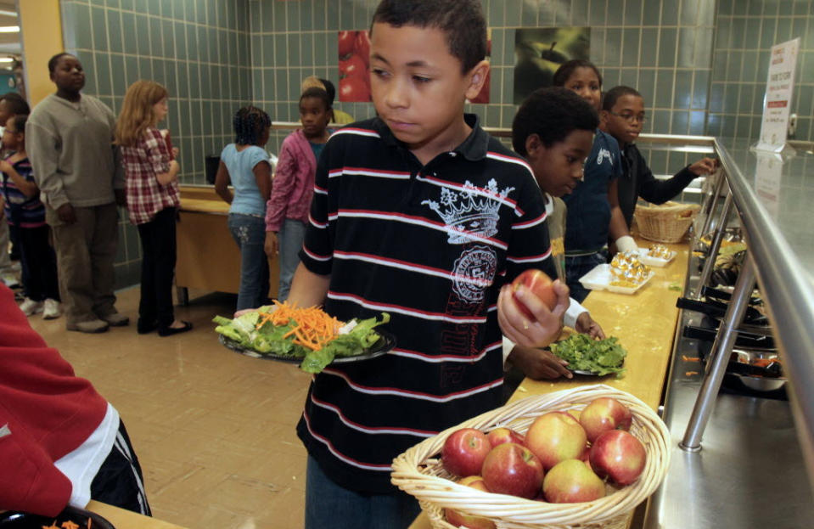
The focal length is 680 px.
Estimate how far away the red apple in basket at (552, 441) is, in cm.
112.5
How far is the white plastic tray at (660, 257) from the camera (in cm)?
383.6
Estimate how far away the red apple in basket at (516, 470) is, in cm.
102.4
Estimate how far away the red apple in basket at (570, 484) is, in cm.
101.4
